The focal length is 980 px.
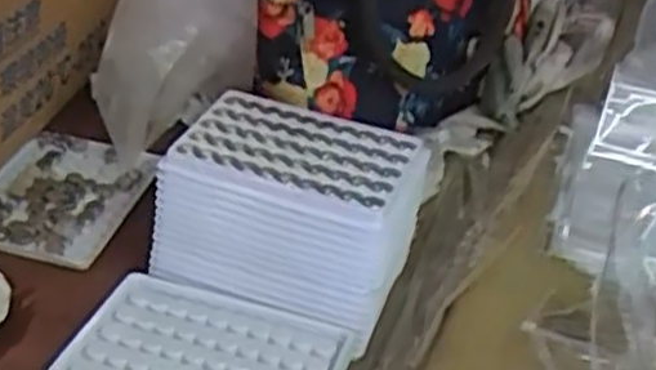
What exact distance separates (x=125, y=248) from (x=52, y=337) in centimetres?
6.5

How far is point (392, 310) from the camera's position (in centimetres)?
55.6

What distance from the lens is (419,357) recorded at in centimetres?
49.8

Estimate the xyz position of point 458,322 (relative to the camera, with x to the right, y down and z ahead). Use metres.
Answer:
(0.067, 0.071, 0.503)

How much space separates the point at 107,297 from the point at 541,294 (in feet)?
0.761

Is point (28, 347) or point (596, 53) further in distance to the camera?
point (596, 53)

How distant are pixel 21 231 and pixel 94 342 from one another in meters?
0.112

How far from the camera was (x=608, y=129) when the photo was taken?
24.18 inches

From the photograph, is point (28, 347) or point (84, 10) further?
point (84, 10)

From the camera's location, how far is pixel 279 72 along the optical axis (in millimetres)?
600

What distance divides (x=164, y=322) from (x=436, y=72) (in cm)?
25.7

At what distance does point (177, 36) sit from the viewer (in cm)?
62.5

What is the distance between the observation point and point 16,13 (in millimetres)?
578

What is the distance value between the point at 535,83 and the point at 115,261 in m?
0.350

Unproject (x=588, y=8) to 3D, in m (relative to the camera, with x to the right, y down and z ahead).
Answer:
(0.226, -0.153, 0.866)

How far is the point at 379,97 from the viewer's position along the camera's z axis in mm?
651

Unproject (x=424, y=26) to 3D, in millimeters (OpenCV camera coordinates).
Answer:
(64, -104, 653)

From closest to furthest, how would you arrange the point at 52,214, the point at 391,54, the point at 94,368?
1. the point at 94,368
2. the point at 52,214
3. the point at 391,54

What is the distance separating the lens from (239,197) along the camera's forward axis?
50.2 centimetres

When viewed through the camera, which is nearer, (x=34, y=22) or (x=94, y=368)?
(x=94, y=368)

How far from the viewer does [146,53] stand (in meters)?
0.610

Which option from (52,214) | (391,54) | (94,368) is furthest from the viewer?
(391,54)

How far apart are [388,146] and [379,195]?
42 mm
